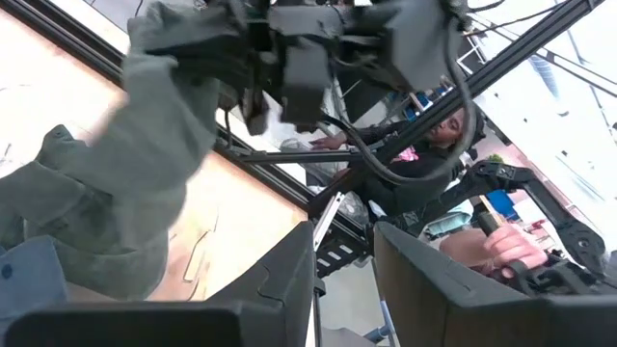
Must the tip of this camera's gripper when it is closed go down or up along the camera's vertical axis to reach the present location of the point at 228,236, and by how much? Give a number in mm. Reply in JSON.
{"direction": "down", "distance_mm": 87}

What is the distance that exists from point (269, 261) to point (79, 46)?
64.7cm

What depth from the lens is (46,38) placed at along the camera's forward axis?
50.5 cm

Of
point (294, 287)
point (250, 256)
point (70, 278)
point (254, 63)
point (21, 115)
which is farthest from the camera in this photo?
point (250, 256)

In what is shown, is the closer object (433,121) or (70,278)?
(70,278)

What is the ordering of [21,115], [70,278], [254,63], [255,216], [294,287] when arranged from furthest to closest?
[255,216] → [21,115] → [70,278] → [254,63] → [294,287]

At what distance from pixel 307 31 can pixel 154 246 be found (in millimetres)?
281

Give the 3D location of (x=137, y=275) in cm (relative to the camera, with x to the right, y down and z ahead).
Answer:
(-19.0, 10.8, 33.8)

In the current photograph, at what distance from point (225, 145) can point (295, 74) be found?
1.565ft

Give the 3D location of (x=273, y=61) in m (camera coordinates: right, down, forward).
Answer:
(-0.030, -0.090, 0.244)

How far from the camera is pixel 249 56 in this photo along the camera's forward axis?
0.803 ft

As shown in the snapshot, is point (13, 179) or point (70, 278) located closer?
point (13, 179)

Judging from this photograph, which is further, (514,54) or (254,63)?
(514,54)

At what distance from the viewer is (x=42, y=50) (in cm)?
48.7

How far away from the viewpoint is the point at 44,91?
449 mm

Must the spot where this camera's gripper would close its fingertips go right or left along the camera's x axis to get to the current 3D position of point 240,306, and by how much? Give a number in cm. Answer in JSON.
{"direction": "left", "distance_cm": 1.8}

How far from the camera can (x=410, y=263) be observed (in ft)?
0.242

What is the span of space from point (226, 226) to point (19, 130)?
31.2 cm

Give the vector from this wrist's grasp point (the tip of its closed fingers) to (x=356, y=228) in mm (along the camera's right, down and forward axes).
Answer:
(122, 134, 805)

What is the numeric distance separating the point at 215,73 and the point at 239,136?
502 millimetres

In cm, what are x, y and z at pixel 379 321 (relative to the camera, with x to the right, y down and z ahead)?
(50.6, 107.6, 230.5)

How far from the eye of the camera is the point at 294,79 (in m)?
0.225

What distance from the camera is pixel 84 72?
523mm

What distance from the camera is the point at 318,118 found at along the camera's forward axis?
24.4 cm

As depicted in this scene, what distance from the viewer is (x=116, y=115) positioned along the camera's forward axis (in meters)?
0.234

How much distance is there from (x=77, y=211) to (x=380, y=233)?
274 millimetres

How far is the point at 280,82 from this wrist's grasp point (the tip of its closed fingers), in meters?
0.179
